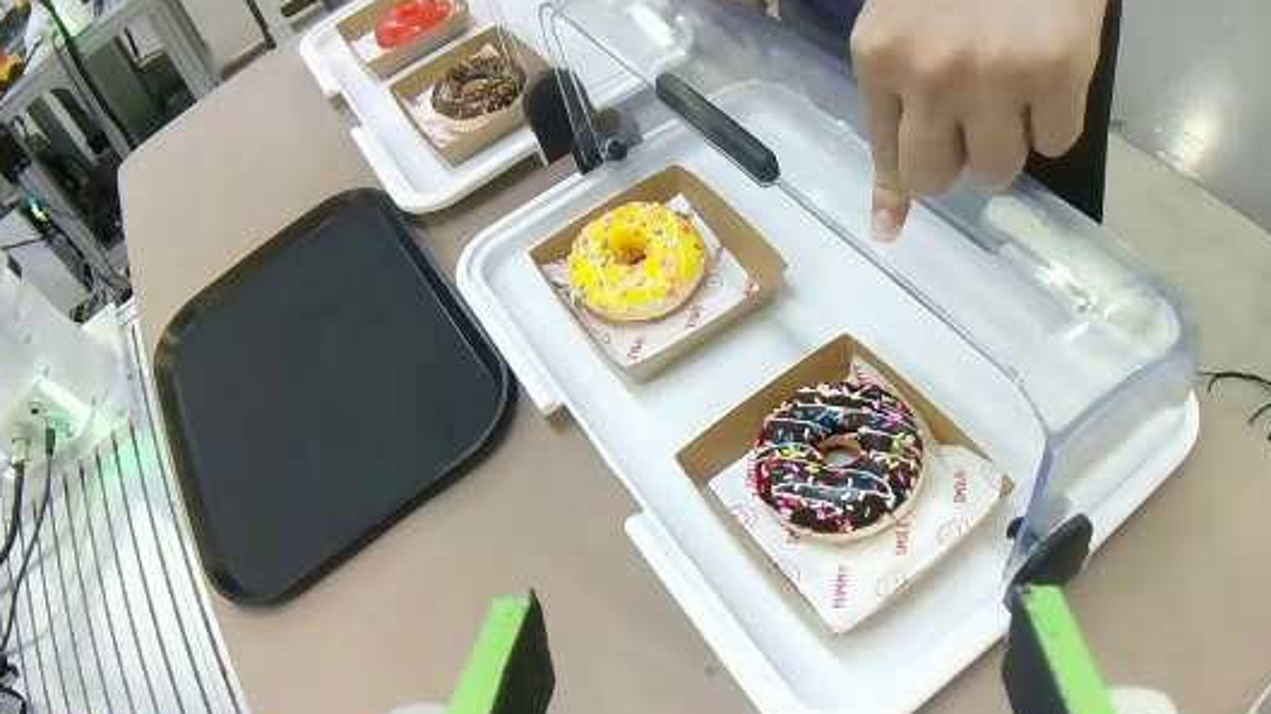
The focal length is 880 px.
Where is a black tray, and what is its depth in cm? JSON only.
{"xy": [327, 378], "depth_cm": 63.1}
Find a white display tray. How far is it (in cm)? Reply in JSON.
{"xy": [830, 691], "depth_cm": 40.5}
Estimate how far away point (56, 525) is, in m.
0.73
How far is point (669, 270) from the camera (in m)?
0.55
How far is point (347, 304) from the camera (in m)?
0.67
